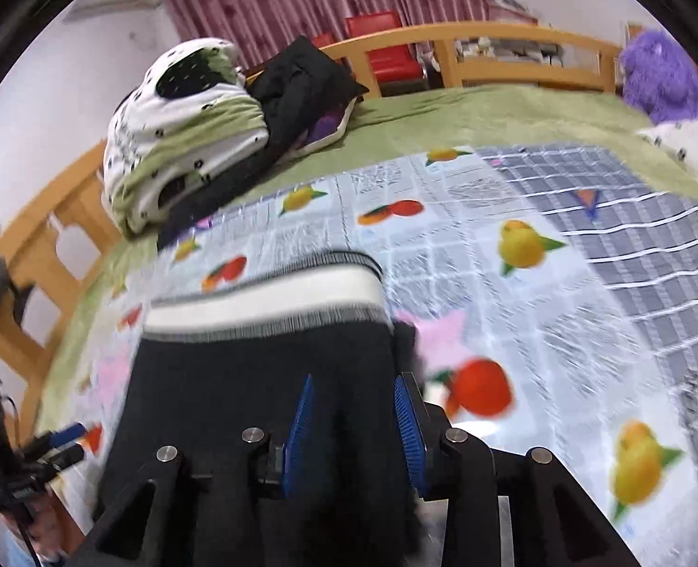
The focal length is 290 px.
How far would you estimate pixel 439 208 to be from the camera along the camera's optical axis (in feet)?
1.090

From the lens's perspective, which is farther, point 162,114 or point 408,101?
point 408,101

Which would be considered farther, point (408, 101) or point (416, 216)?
point (408, 101)

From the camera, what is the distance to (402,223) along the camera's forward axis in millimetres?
331

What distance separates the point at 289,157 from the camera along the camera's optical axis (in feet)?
2.100

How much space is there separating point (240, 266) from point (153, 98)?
53.1cm

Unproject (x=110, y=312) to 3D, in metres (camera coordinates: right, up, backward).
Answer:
(-0.529, -0.051, -0.481)

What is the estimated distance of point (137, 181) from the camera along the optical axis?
1.825ft

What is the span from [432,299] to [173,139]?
63.7 centimetres

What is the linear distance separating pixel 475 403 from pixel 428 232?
193 millimetres

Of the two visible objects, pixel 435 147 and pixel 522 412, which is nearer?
pixel 522 412

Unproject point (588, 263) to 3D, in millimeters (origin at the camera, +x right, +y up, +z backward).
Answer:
(237, 26, -216)

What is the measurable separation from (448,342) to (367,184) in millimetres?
291

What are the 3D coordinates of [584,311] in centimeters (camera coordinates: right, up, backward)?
(20.3, -1.9, -18.9)

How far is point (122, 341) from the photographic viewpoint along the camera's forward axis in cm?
38.7

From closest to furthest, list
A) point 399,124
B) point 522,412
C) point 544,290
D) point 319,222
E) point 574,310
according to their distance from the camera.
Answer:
1. point 522,412
2. point 574,310
3. point 544,290
4. point 319,222
5. point 399,124

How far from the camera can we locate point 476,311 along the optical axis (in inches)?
9.09

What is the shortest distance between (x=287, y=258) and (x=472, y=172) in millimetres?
286

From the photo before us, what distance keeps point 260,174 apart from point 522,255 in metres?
0.571

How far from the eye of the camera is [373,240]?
327 millimetres

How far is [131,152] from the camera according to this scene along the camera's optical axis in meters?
0.537

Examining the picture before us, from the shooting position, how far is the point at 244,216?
1.610 ft

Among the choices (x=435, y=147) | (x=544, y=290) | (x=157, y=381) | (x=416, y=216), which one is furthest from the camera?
(x=435, y=147)
